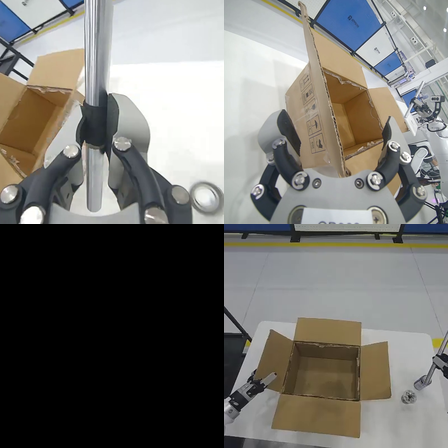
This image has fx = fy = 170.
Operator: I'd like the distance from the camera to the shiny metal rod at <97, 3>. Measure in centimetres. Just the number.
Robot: 8
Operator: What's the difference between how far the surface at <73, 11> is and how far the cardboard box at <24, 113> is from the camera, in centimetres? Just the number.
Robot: 216
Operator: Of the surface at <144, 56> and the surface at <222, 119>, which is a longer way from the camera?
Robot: surface at <144, 56>
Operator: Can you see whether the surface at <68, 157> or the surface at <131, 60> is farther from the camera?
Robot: surface at <131, 60>
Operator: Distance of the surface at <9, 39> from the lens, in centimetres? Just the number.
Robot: 394
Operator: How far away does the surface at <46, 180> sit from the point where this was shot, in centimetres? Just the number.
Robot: 7
